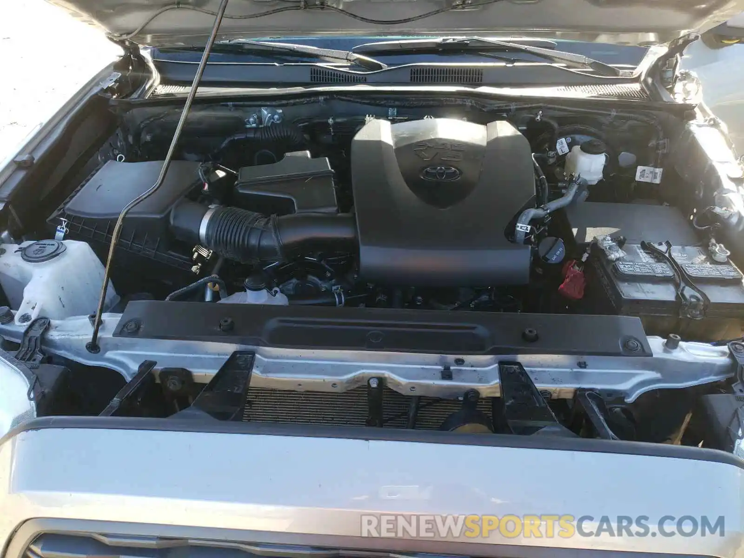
Input: Estimate the physical length of the black plastic cover panel at (385, 330) from the picture. (in cm)
Output: about 92 centimetres
Input: I need the width of the black engine cover. (in cm)
Output: about 37 centimetres
Input: Which lies at a shorter distance from the camera: the windshield or the black engine cover?
Output: the black engine cover
